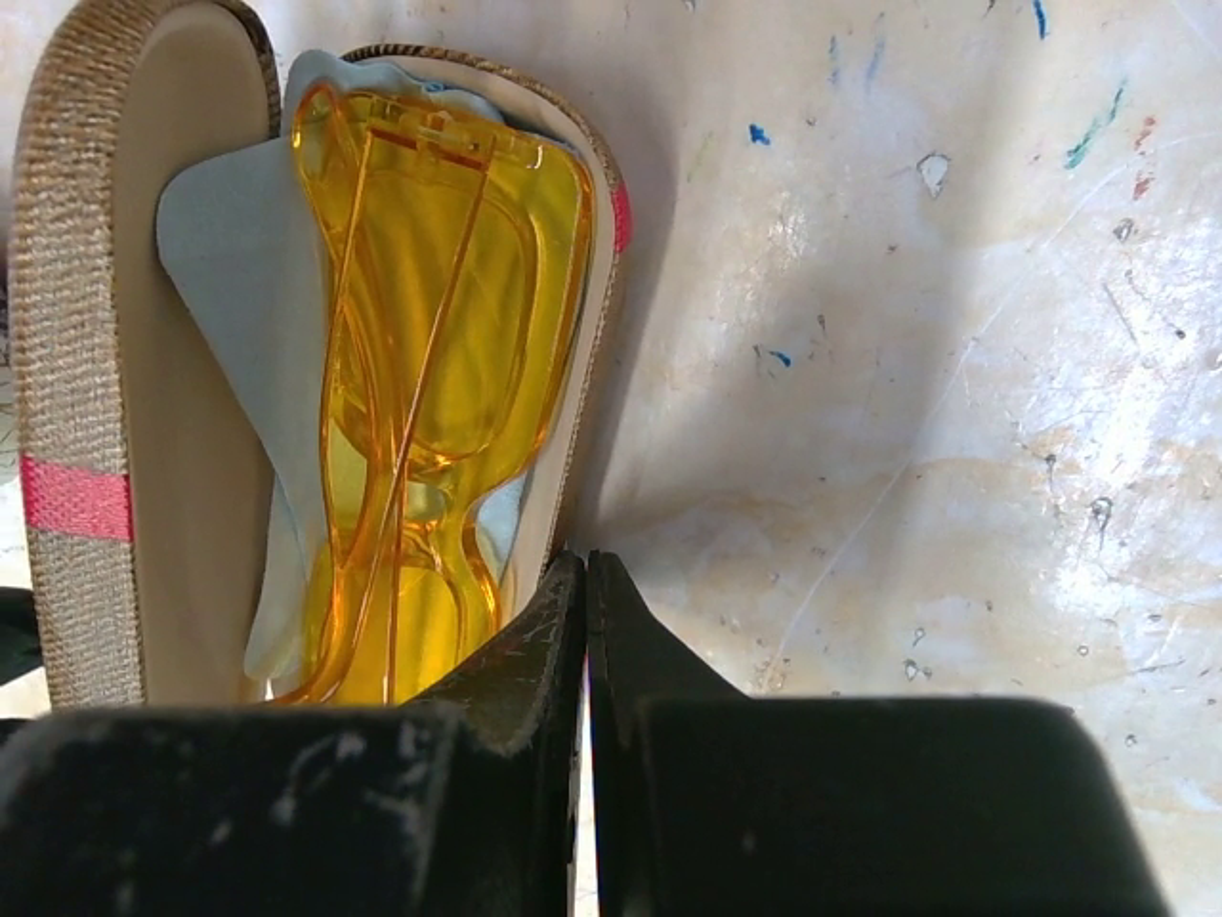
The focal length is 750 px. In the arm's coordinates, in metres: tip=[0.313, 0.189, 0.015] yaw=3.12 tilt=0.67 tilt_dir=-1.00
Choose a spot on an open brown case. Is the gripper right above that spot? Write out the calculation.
Open brown case: at (86, 363)
Going straight down, the gripper lands at: (598, 559)
Error right in the picture ~ -0.042 m
Error up in the picture ~ 0.049 m
Picture right, in the arm's axes = (cos(yaw), sin(yaw)) = (cos(3.12), sin(3.12)) = (-1.000, 0.022)
Picture up, in the arm's axes = (-sin(yaw), cos(yaw)) = (-0.022, -1.000)
Move = error right * picture right + error up * picture up = -0.042 * (-1.000, 0.022) + 0.049 * (-0.022, -1.000) = (0.041, -0.050) m
New position = tip + move = (0.313, 0.189) + (0.041, -0.050) = (0.354, 0.139) m
Length of the move = sqrt(0.041**2 + (-0.050)**2) = 0.065 m
Lined up (within 0.02 m)? 0.065 >= 0.02, so no
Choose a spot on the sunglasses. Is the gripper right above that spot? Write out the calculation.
Sunglasses: at (430, 363)
Going straight down, the gripper lands at: (598, 559)
Error right in the picture ~ -0.023 m
Error up in the picture ~ 0.042 m
Picture right, in the arm's axes = (cos(yaw), sin(yaw)) = (cos(3.12), sin(3.12)) = (-1.000, 0.022)
Picture up, in the arm's axes = (-sin(yaw), cos(yaw)) = (-0.022, -1.000)
Move = error right * picture right + error up * picture up = -0.023 * (-1.000, 0.022) + 0.042 * (-0.022, -1.000) = (0.022, -0.043) m
New position = tip + move = (0.313, 0.189) + (0.022, -0.043) = (0.335, 0.146) m
Length of the move = sqrt(0.022**2 + (-0.043)**2) = 0.048 m
Lined up (within 0.02 m)? 0.048 >= 0.02, so no
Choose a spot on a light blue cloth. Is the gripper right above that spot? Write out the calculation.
Light blue cloth: at (230, 268)
Going straight down, the gripper lands at: (598, 559)
Error right in the picture ~ -0.043 m
Error up in the picture ~ 0.059 m
Picture right, in the arm's axes = (cos(yaw), sin(yaw)) = (cos(3.12), sin(3.12)) = (-1.000, 0.022)
Picture up, in the arm's axes = (-sin(yaw), cos(yaw)) = (-0.022, -1.000)
Move = error right * picture right + error up * picture up = -0.043 * (-1.000, 0.022) + 0.059 * (-0.022, -1.000) = (0.042, -0.060) m
New position = tip + move = (0.313, 0.189) + (0.042, -0.060) = (0.355, 0.129) m
Length of the move = sqrt(0.042**2 + (-0.060)**2) = 0.073 m
Lined up (within 0.02 m)? 0.073 >= 0.02, so no
